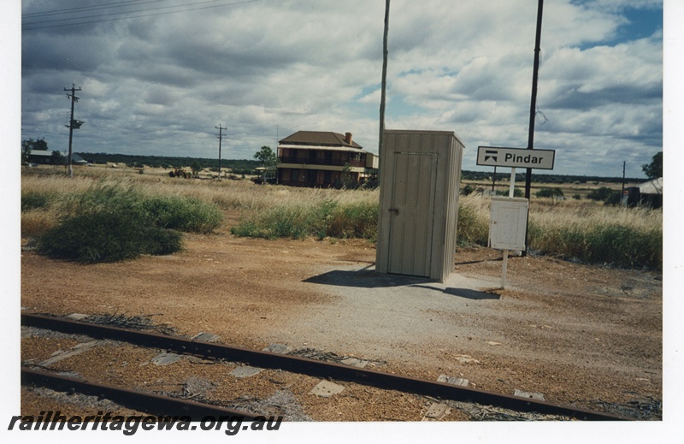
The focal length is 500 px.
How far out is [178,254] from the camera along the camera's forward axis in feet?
38.1

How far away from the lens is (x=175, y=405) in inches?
166

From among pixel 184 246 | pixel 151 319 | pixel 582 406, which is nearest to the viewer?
pixel 582 406

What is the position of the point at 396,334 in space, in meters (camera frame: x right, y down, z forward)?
(0.66, 1.38, 6.17)

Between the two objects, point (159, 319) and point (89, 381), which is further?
point (159, 319)

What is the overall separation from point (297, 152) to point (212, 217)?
46.3m

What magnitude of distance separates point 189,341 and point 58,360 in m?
1.28

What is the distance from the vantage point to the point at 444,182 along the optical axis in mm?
8914

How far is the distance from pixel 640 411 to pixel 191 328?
4.77 metres

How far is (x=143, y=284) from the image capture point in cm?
854

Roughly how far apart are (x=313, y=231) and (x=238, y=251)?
12.6ft

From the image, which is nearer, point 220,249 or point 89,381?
point 89,381

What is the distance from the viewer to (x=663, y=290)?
5.82 metres

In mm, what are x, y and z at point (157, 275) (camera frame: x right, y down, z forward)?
(-3389, 991, 9266)

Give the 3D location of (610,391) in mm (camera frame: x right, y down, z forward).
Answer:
(2540, 1599, 4758)

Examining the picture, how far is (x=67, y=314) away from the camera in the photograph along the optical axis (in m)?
6.55

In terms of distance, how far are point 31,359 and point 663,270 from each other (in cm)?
702

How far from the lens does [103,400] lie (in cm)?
436

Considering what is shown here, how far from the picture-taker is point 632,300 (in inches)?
351

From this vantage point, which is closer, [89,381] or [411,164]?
[89,381]

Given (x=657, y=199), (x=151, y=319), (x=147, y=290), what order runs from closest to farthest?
(x=151, y=319), (x=147, y=290), (x=657, y=199)

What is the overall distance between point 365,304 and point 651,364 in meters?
3.72

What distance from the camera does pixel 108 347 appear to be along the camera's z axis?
5.46 meters
